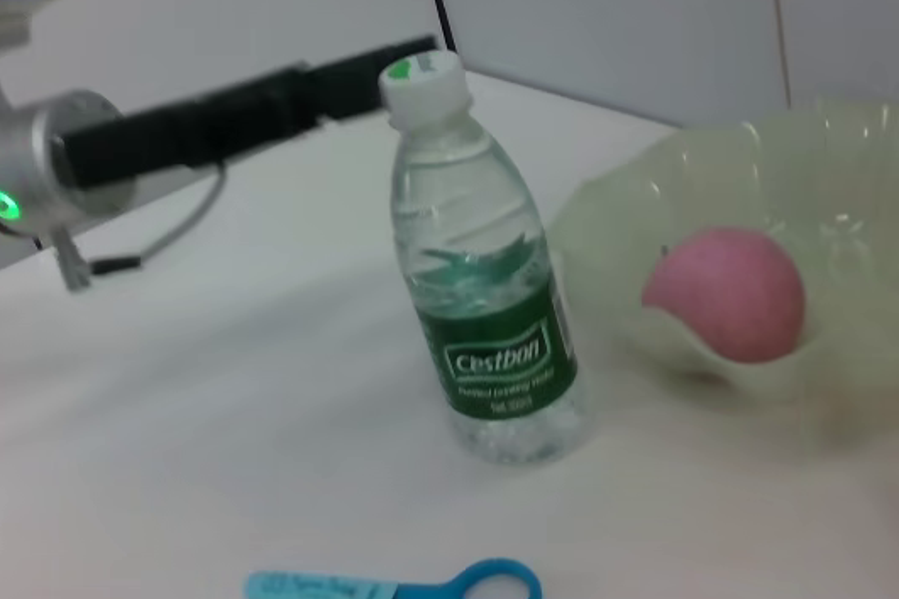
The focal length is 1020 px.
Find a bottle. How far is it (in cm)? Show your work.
Location: (471, 251)
Edges: (407, 282), (544, 237)
Size in pixels = √((544 − 407)² + (282 − 237)²) = 144 px
Physical size ≈ 5.7 cm
Depth = focal length × physical size ÷ size in pixels = 1020 × 5.7 ÷ 144 = 40.4 cm
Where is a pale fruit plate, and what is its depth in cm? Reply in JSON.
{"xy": [806, 176], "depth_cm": 53.0}
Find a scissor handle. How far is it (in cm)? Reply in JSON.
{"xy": [442, 598], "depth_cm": 37.6}
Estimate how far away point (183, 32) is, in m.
0.835
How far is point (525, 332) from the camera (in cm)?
40.6
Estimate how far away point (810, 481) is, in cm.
38.6
